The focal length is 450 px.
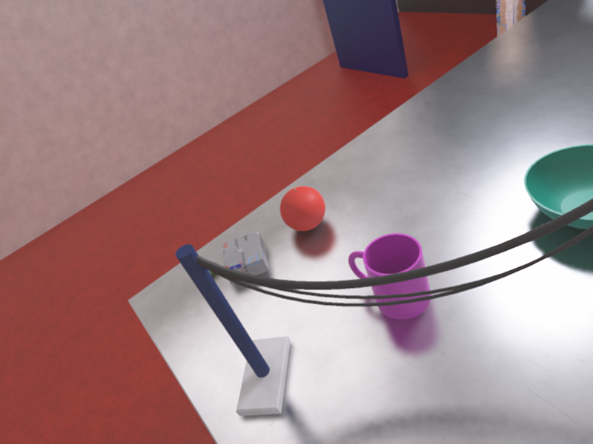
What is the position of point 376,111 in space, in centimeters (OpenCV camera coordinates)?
(41.6, -57.8, 237.3)

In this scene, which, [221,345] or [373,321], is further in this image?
[221,345]

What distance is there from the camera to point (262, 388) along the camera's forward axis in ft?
1.96

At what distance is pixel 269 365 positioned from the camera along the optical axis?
62.0 centimetres

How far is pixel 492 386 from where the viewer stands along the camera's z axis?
0.52m

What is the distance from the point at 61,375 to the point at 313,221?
1329 millimetres

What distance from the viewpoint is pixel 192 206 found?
2235 mm

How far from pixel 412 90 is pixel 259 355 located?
2.13 metres

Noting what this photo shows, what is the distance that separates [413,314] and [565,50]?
0.80 m

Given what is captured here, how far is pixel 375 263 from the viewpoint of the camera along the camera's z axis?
0.65 metres

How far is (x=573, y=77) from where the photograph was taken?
0.94m

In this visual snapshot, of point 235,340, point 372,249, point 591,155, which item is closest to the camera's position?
point 235,340

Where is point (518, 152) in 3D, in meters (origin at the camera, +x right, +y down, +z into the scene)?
(0.398, -0.126, 0.816)

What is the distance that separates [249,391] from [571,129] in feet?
2.34

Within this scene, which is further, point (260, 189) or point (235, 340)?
point (260, 189)

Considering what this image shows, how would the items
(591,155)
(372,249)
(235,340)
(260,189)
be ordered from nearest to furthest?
(235,340) → (372,249) → (591,155) → (260,189)

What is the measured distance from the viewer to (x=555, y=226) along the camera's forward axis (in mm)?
400

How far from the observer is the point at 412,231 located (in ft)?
2.45

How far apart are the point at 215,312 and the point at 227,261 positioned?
0.27m

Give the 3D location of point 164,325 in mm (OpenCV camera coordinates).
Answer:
(-222, 175, 764)

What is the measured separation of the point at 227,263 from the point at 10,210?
2106mm

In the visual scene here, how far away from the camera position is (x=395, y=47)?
2462 mm

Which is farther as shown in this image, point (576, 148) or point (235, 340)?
point (576, 148)
